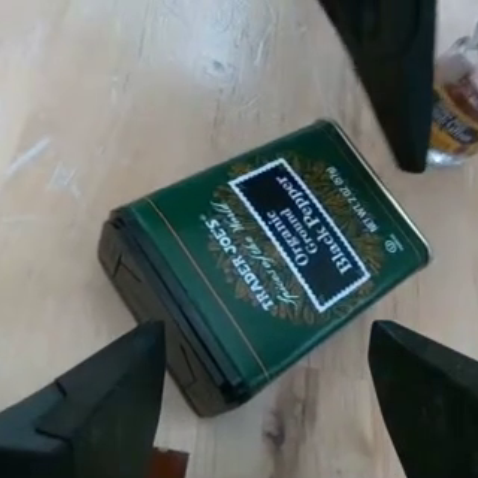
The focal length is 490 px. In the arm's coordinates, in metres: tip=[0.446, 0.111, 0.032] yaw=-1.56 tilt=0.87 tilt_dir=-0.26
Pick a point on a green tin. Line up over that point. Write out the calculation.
Green tin: at (251, 256)
Spot straight below the gripper: (262, 354)
Gap right in the picture: about -0.003 m
Gap up in the picture: about 0.025 m
Picture right, in the arm's axes = (cos(yaw), sin(yaw)) = (cos(-1.56), sin(-1.56)) = (0.011, -1.000)
Picture up, in the arm's axes = (-sin(yaw), cos(yaw)) = (1.000, 0.011)
Move = gap right * picture right + gap up * picture up = -0.003 * (0.011, -1.000) + 0.025 * (1.000, 0.011) = (0.025, 0.003) m
Goal = tip + move = (0.446, 0.111) + (0.025, 0.003) = (0.471, 0.114) m
Distance to move = sqrt(0.025^2 + 0.003^2) = 0.025 m
Lined up to begin with (within 0.02 m)? 0.025 >= 0.02, so no
